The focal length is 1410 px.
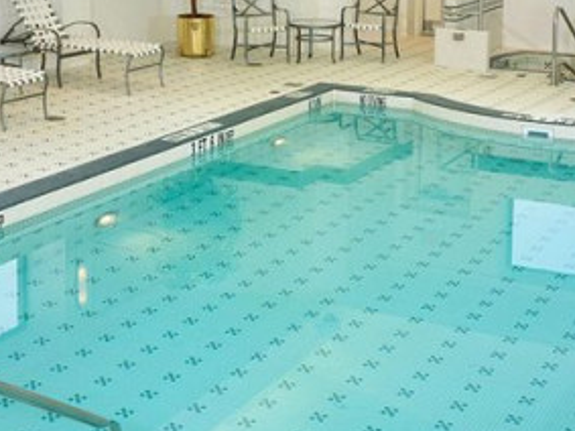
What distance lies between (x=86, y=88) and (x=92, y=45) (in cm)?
53

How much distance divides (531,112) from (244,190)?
11.4 feet

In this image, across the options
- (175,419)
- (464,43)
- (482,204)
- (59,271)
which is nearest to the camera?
(175,419)

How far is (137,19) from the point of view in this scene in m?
16.5

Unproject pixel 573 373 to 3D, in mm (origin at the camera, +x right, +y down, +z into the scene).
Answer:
(1427, 784, 7043)

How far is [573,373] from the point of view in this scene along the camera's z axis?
7.04 m

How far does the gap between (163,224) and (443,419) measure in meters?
3.64

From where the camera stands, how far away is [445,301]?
8080 millimetres

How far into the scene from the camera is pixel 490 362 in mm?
7147

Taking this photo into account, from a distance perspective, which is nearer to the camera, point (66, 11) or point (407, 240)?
point (407, 240)

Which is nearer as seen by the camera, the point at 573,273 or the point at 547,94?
the point at 573,273

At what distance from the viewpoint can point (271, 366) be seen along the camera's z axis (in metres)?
7.07

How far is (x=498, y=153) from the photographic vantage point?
39.1ft

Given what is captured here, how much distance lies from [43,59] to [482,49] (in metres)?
4.86

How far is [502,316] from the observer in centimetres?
785

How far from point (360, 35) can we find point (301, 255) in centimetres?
850

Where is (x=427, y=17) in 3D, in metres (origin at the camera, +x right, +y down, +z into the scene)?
(1.81, -2.56, 18.22)

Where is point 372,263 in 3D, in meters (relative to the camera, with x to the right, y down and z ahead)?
(0.53, 0.30, 8.82)

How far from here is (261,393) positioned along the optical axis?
22.1ft

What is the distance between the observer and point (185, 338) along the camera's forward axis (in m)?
7.43

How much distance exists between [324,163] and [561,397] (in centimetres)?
500

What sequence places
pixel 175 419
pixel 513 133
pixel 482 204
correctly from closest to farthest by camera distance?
pixel 175 419 < pixel 482 204 < pixel 513 133

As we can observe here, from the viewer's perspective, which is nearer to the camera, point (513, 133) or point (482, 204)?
point (482, 204)
